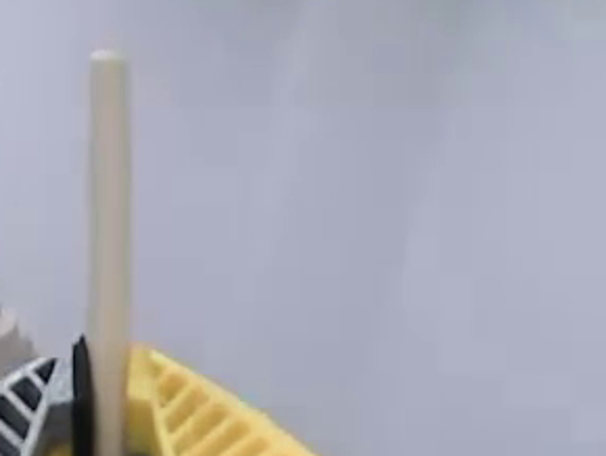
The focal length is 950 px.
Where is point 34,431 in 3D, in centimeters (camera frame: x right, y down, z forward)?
(-3.0, 2.3, 10.4)

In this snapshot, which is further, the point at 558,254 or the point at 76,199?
the point at 76,199

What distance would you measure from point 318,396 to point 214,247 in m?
0.425

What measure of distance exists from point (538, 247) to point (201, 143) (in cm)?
85.3

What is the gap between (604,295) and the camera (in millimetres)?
1404

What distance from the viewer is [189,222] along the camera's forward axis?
83.53 inches

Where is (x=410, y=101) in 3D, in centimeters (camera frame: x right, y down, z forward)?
(22.2, -26.5, 204.1)

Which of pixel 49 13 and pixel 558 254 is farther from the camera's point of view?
pixel 49 13

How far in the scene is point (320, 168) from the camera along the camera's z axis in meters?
1.989

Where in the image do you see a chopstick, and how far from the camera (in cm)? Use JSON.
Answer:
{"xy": [107, 229], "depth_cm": 12.3}

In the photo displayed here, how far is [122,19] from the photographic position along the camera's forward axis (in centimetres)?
213.6

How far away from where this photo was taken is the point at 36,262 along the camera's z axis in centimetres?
202.4

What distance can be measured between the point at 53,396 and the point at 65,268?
1.992 m

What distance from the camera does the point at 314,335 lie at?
6.332ft

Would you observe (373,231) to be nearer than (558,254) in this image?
No

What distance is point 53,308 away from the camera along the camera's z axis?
2.026 metres

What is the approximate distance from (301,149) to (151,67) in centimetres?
42.6

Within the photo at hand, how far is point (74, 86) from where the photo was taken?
2.089 m
